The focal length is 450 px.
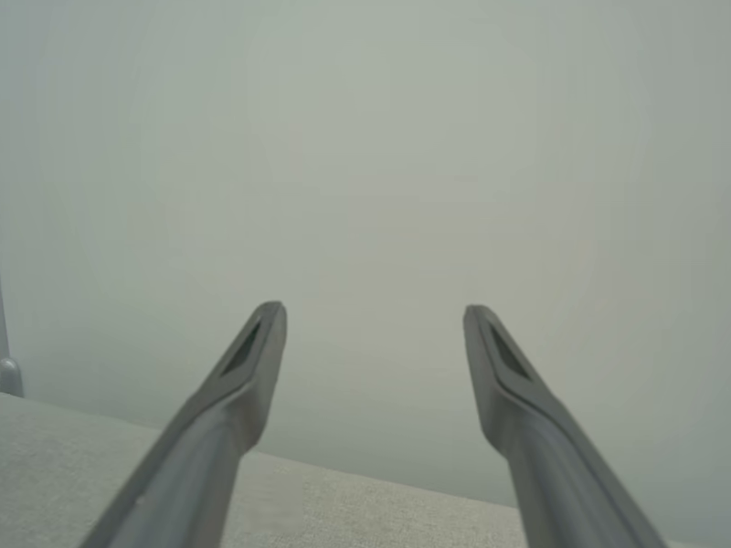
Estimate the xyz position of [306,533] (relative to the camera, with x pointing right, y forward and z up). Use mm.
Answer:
(-47, 350, -205)

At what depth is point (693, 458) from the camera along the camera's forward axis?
1.809 feet

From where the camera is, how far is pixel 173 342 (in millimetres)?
683

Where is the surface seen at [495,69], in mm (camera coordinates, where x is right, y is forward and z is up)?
(144, 501, 227)

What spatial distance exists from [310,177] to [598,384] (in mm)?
444

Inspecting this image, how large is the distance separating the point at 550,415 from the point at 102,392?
83.4 centimetres

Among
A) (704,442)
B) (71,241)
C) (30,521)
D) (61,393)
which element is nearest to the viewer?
(30,521)

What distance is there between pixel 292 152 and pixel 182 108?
0.166 meters

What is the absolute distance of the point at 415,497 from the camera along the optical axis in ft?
1.404

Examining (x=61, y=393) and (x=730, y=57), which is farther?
(x=61, y=393)

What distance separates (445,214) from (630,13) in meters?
0.281

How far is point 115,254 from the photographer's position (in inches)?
26.38

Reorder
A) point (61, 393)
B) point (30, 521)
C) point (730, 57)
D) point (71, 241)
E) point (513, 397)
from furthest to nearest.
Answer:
1. point (61, 393)
2. point (71, 241)
3. point (730, 57)
4. point (30, 521)
5. point (513, 397)

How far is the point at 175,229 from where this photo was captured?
636mm

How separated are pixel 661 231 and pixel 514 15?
0.944ft

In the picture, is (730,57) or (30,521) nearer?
(30,521)

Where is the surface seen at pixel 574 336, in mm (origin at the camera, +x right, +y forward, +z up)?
(253, 548, -76)

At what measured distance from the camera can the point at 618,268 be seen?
0.520 meters

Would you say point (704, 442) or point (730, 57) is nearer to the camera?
point (730, 57)

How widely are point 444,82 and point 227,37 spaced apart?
0.910 ft

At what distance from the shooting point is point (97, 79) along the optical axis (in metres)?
0.612

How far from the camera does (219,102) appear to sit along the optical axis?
1.898ft

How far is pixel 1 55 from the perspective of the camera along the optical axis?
2.104 ft
